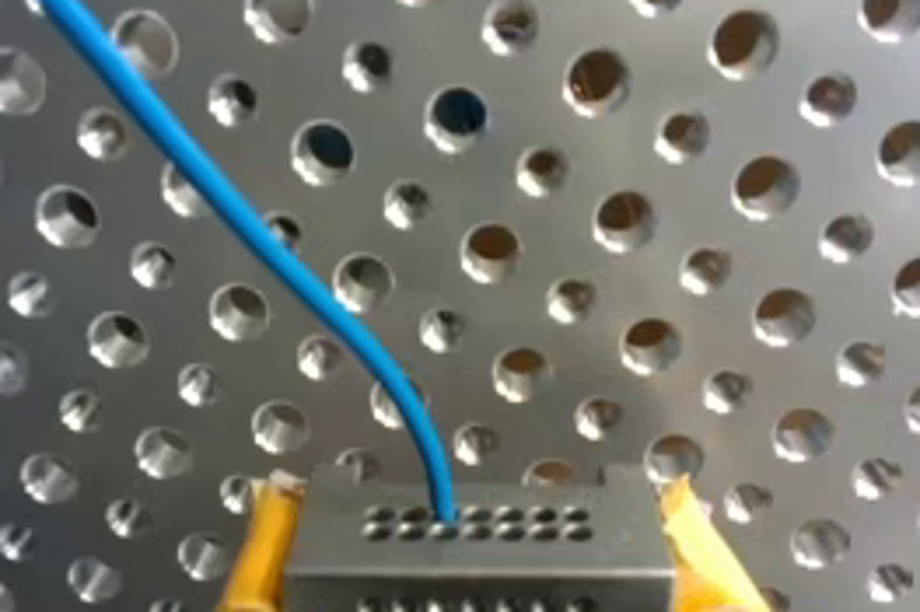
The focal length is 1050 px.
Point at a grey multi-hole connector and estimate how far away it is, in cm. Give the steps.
Position in the image: (550, 561)
Endpoints: (291, 551), (665, 547)
Size in the image = √((665 - 291)² + (551 - 547)²) = 374 px
True size ≈ 3.9 cm
Depth = focal length × true size / size in the image = 1050 × 3.9 / 374 = 10.9 cm
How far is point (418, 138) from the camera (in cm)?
15.1
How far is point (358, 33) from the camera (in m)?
0.145
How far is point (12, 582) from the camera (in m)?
0.183
